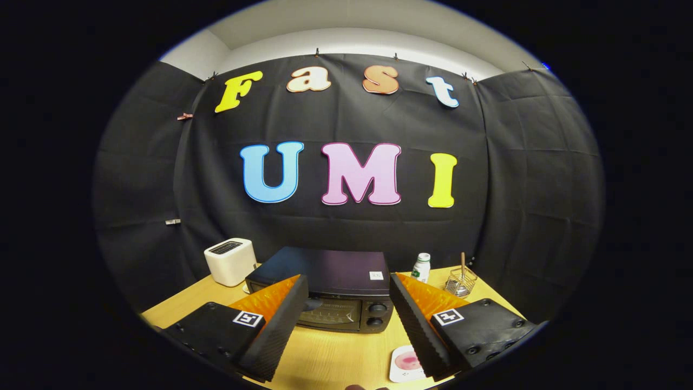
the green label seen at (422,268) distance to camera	467 mm
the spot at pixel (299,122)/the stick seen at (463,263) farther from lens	the spot at pixel (299,122)
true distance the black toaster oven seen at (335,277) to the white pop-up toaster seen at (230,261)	399 mm
